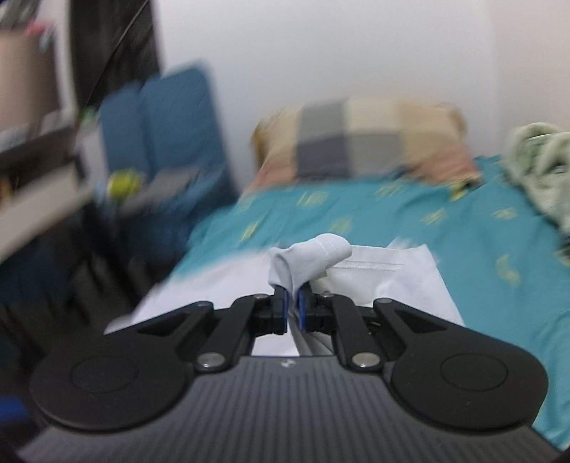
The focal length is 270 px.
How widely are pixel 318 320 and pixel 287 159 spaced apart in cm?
73.9

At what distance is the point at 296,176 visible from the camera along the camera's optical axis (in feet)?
2.477

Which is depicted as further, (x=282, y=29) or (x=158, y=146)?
(x=158, y=146)

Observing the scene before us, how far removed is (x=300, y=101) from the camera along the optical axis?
3.426ft

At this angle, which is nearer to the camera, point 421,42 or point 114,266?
point 114,266

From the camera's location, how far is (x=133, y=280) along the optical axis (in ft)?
2.390

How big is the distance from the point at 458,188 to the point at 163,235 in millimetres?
964

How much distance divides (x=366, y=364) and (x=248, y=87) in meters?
1.199

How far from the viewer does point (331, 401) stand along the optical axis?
43 mm

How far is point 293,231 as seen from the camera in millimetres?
496

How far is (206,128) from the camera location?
1.132m

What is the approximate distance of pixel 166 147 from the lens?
1149 millimetres

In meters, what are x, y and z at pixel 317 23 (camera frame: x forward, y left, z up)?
(0.880, -0.117, 0.829)

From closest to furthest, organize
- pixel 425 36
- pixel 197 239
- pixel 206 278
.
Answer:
pixel 206 278 → pixel 197 239 → pixel 425 36

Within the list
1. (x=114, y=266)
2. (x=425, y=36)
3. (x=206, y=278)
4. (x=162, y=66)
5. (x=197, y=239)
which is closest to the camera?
(x=206, y=278)

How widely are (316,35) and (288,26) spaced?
131 millimetres

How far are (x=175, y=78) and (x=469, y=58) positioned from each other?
4.480 ft

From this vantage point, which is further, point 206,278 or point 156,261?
point 156,261

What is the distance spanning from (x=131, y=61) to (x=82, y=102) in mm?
580

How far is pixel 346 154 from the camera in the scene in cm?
74.4

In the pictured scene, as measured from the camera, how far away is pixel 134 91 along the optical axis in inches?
41.00

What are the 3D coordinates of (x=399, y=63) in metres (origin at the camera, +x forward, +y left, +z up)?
(0.893, -0.459, 0.658)

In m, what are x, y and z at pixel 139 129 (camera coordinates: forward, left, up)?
(1.103, 0.746, 0.452)
